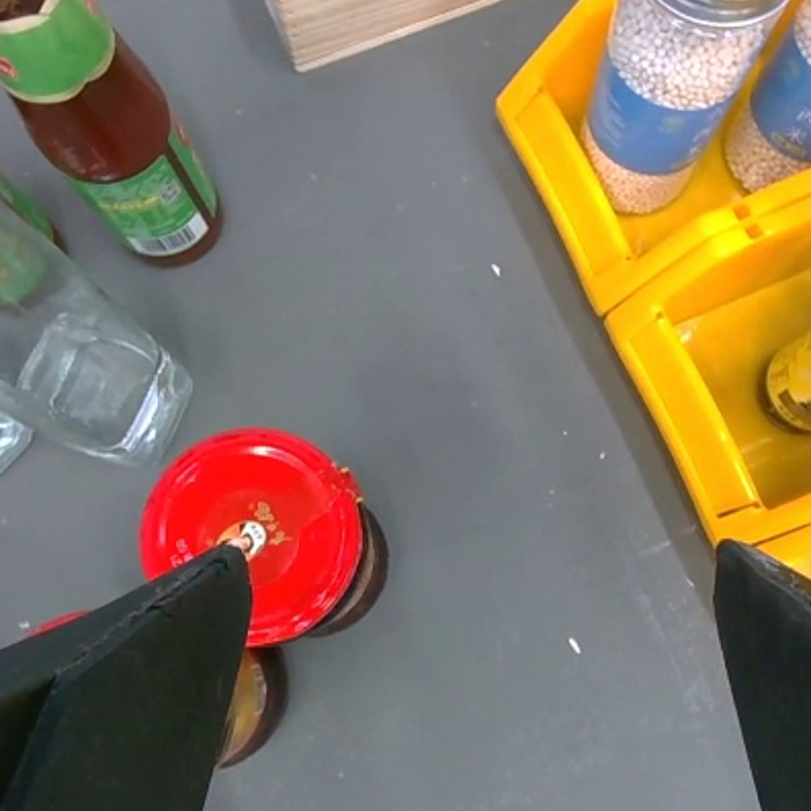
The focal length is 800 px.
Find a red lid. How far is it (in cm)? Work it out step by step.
Position in the image: (261, 484)
Edge pixels: (169, 469), (344, 589)
Span in the image = sqrt((344 - 169)**2 + (589 - 469)**2) = 212 px
True span ~ 6.5 cm
Distance = focal length * true span / span in the image = 800 * 6.5 / 212 = 24.5 cm
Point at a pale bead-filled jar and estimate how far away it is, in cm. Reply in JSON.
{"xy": [693, 27], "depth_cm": 27.5}
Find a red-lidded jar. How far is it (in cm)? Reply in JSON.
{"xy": [261, 695], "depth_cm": 31.3}
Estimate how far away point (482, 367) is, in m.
0.390
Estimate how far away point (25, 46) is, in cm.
25.1
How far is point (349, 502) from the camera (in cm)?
24.1
